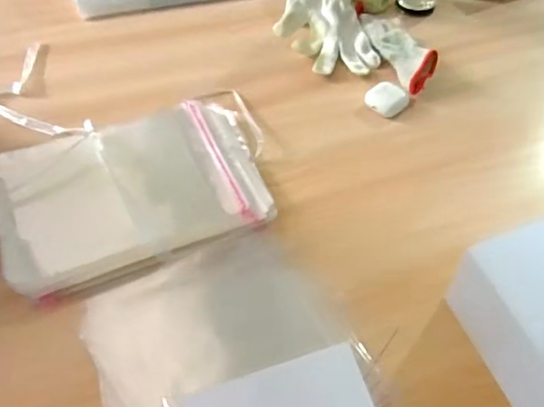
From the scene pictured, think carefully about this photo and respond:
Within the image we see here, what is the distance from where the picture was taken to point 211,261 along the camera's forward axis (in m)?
0.539

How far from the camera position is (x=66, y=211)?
0.537 metres

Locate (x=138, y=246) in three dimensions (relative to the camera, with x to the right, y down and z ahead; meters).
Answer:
(-0.128, 0.043, 0.528)

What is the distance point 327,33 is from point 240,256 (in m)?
0.386

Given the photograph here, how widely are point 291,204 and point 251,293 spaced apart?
0.112 m

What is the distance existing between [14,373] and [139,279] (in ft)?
0.479

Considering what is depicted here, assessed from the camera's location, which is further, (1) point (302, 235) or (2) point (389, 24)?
(2) point (389, 24)

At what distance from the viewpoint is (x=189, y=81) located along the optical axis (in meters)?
0.803

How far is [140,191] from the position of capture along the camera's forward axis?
0.566 metres

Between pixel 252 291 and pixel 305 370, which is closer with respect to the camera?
pixel 305 370

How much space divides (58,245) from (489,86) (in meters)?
0.565

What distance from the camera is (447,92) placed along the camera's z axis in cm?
69.1

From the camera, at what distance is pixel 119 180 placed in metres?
0.575

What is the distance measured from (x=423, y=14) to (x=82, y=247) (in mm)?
633

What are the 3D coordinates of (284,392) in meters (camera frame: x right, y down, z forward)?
(0.011, 0.162, 0.435)

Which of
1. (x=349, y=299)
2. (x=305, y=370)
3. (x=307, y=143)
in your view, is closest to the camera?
(x=305, y=370)

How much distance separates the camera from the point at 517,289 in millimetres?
406

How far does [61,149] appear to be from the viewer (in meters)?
0.614

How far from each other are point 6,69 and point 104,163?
0.911ft

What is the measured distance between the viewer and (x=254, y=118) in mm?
681

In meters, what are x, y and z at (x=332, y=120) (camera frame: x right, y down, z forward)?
(0.081, -0.107, 0.677)

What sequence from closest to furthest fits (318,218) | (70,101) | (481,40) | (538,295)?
(538,295), (318,218), (70,101), (481,40)

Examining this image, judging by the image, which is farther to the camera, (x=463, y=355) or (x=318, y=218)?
(x=318, y=218)
